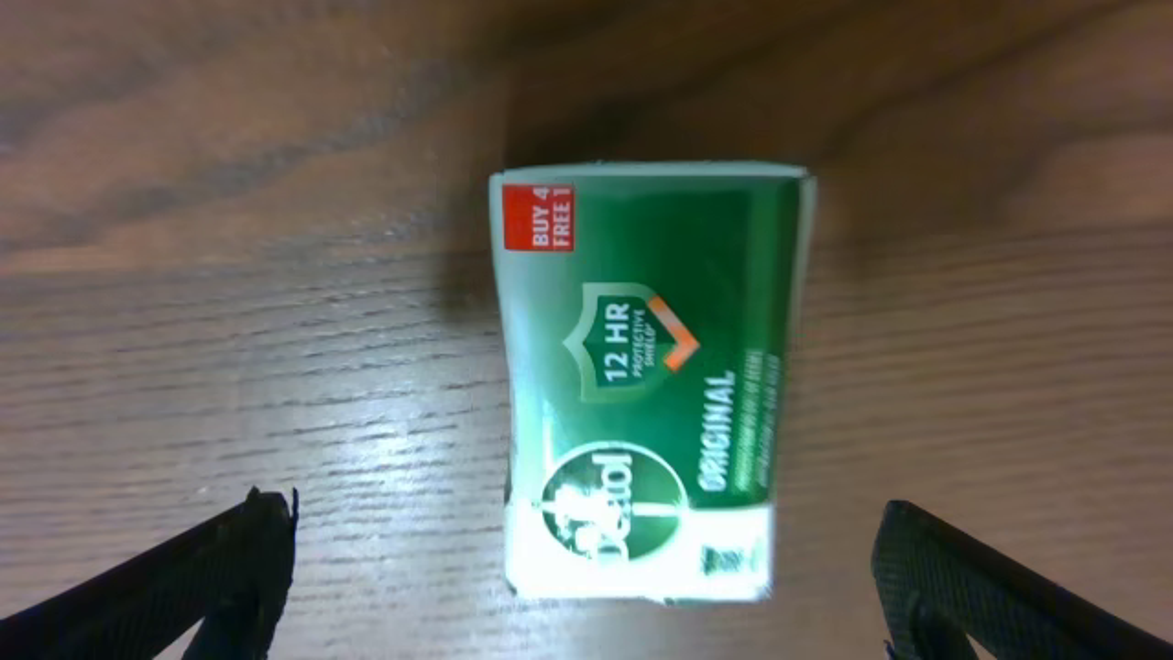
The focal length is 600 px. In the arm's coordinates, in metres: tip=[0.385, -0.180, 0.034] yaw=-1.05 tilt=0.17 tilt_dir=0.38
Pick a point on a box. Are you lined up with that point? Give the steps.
Box: pixel (649, 253)
Going straight down, the gripper lands at: (578, 488)
Error right in the image ≈ 0.012 m
Error up in the image ≈ 0.044 m
Image right, in the arm's axes = (cos(yaw), sin(yaw)) = (cos(-1.05), sin(-1.05)) = (0.498, -0.867)
Image up, in the arm's axes = (-sin(yaw), cos(yaw)) = (0.867, 0.498)
Move = error right · image right + error up · image up = 0.012 · (0.498, -0.867) + 0.044 · (0.867, 0.498) = (0.044, 0.012) m
Target = tip + move = (0.385, -0.180) + (0.044, 0.012) = (0.429, -0.168) m
Length of the move = √(0.044² + 0.012²) = 0.046 m
Lined up (within 0.02 m)? 0.046 ≥ 0.02, so no
